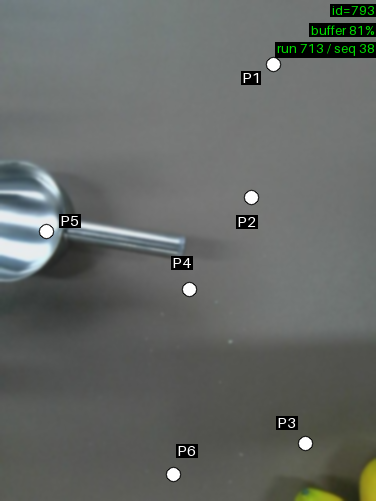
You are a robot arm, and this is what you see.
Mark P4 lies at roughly 32.6 cm from the camera.
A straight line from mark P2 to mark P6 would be 25.4 cm long.
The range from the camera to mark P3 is 31.9 cm.
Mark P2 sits 33.5 cm from the camera.
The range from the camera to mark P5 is 30.2 cm.
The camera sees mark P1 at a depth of 34.6 cm.
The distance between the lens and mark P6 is 31.3 cm.
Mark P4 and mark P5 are 13.2 cm apart.
